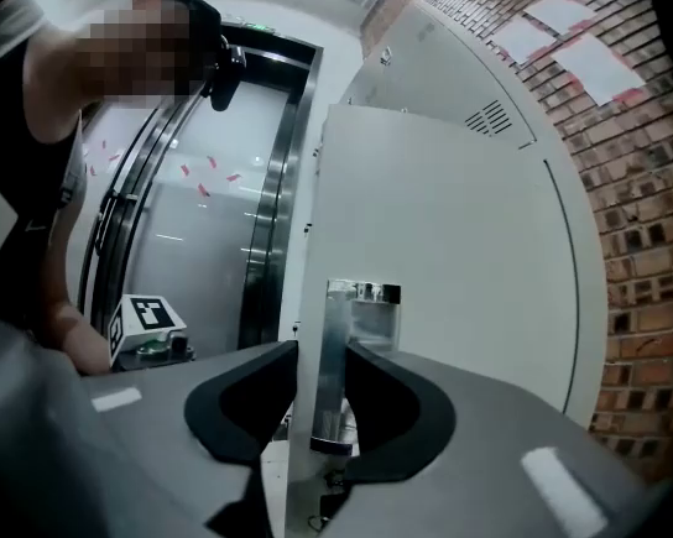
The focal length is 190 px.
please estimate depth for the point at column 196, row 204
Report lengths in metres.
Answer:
Maybe 0.852 metres.
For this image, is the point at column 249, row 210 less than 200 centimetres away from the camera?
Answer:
yes
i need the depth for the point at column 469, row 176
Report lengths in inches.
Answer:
4.9 inches, roughly.
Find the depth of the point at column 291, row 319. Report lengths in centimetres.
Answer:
The camera is 85.1 centimetres from the point at column 291, row 319.
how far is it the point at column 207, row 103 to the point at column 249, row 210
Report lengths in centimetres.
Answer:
Around 90.4 centimetres, point to point.
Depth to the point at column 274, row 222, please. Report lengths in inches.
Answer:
That's 38.4 inches.
